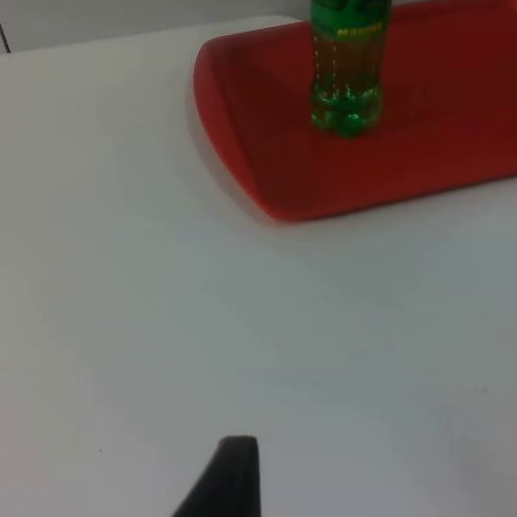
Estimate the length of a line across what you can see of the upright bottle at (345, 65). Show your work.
Physical span ≈ 5.4 cm
Edges: (314, 65), (381, 65)
Span in the image = 381 - 314 = 67 px
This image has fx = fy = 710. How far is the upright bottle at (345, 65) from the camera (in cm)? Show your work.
Distance from the camera = focal length × physical span / span in the image = 710 × 5.4 / 67 = 57.2 cm
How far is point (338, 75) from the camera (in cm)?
57.6
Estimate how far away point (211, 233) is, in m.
0.550
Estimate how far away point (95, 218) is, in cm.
56.3
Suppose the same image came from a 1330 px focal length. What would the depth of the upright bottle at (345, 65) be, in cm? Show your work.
Distance from the camera = focal length × physical span / span in the image = 1330 × 5.4 / 67 = 107.2 cm
